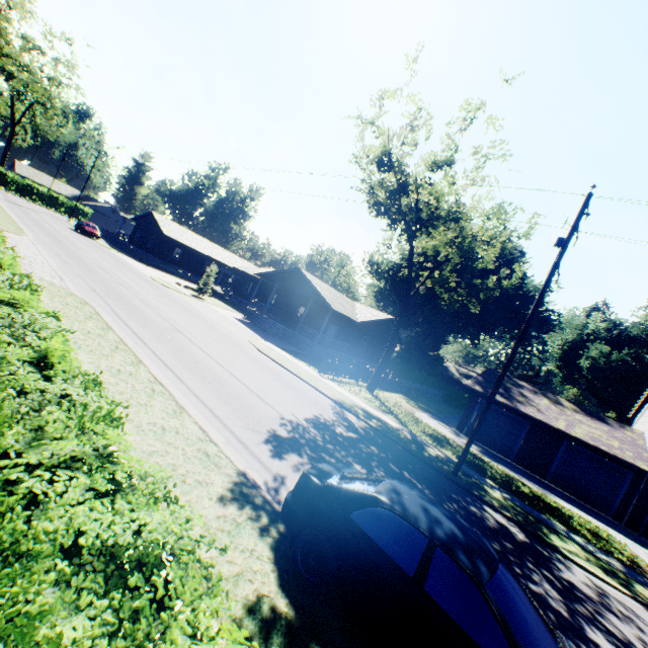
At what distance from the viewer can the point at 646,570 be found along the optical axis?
40.8 feet

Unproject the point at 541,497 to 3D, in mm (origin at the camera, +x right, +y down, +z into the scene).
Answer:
(10599, 8475, 15812)

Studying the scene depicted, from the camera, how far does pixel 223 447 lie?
6.90 meters

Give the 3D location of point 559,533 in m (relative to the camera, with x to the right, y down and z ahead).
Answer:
(8.47, 7.53, 11.66)

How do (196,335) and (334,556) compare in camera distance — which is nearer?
(334,556)

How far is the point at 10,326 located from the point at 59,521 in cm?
367

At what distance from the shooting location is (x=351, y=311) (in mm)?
32500

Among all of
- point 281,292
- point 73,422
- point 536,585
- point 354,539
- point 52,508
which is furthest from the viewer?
point 281,292

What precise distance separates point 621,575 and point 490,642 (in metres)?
11.4

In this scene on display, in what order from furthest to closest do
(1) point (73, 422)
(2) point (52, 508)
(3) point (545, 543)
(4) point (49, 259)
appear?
(4) point (49, 259) > (3) point (545, 543) > (1) point (73, 422) > (2) point (52, 508)

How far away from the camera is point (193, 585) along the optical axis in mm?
1959

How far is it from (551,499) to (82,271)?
27984 millimetres

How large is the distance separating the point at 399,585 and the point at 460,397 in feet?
148

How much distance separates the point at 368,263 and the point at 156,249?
101 feet

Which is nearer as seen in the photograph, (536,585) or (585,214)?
(536,585)

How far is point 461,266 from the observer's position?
4781 centimetres

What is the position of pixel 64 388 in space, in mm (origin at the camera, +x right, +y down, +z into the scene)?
(-2718, 673, 3391)

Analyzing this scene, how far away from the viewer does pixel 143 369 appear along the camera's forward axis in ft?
29.3

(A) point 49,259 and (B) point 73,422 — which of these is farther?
(A) point 49,259

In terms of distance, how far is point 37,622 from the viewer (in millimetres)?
1547

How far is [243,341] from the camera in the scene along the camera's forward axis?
65.7 ft

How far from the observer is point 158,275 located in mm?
33719

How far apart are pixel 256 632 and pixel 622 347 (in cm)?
6469
